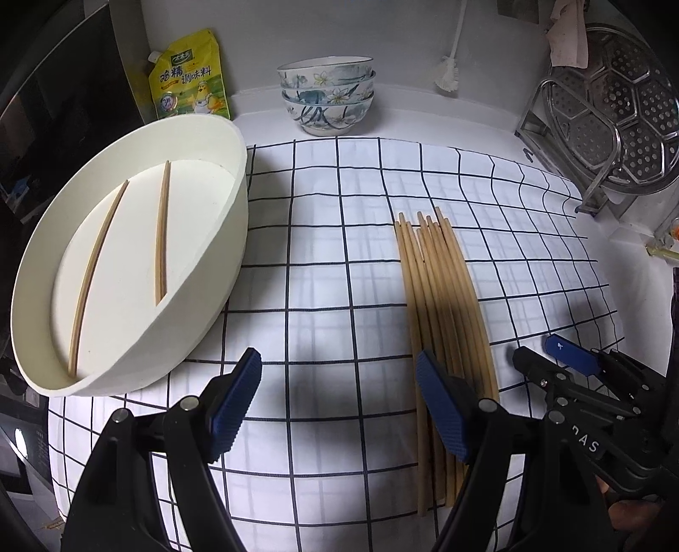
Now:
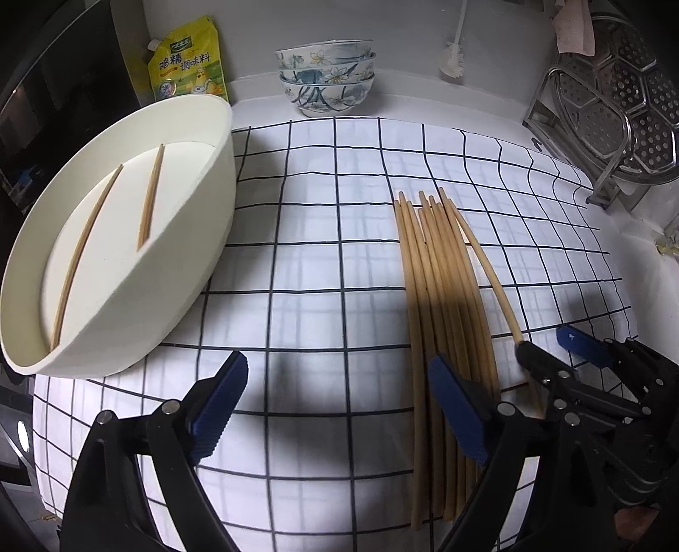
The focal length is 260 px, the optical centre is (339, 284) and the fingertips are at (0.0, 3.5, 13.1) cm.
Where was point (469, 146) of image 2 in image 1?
[464, 164]
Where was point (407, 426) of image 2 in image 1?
[411, 426]
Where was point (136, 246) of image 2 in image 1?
[153, 265]
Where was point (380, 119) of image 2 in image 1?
[380, 140]
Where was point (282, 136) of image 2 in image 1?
[287, 155]
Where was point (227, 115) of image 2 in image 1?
[238, 138]
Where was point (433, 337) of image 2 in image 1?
[432, 347]
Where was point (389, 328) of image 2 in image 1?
[394, 341]
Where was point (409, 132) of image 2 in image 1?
[407, 151]
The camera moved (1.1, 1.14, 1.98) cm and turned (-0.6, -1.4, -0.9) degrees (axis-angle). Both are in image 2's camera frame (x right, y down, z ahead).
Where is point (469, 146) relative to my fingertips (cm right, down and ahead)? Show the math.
Match in image 1: (464, 164)
Lens distortion: too large to triangulate
Estimated depth ≈ 23.1 cm
Right of the camera ≈ 14.4 cm
Down from the camera ≈ -15.3 cm
From the fingertips = (right, down, depth) - fingertips = (14.4, -15.3, 23.1) - (0.0, 3.5, 13.1) = (14.4, -18.8, 10.0) cm
Between the fingers? no
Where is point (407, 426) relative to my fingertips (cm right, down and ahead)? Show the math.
Match in image 1: (411, 426)
Lens distortion: too large to triangulate
Estimated depth ≈ 13.2 cm
Right of the camera ≈ 4.0 cm
Down from the camera ≈ 8.3 cm
From the fingertips = (right, down, depth) - fingertips = (4.0, 8.3, 13.2) - (0.0, 3.5, 13.1) = (4.0, 4.8, 0.1) cm
Between the fingers? no
